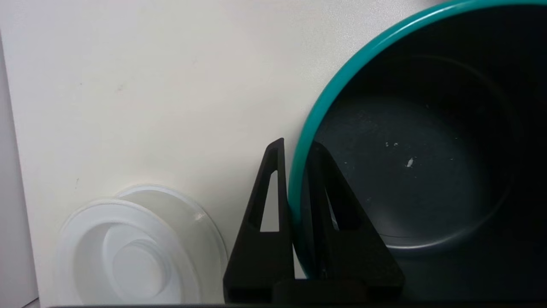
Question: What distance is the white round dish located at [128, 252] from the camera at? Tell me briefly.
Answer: About 17.0 centimetres.

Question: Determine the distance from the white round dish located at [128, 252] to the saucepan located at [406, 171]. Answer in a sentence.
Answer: It comes to 16.4 centimetres.

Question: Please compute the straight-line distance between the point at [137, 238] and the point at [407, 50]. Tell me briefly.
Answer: About 17.1 centimetres.

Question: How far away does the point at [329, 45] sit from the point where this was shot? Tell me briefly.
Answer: Roughly 14.4 centimetres.

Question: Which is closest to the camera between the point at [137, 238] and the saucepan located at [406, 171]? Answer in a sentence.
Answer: I'd say the saucepan located at [406, 171].

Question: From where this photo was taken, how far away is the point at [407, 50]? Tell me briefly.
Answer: Estimated at 9.1 centimetres.

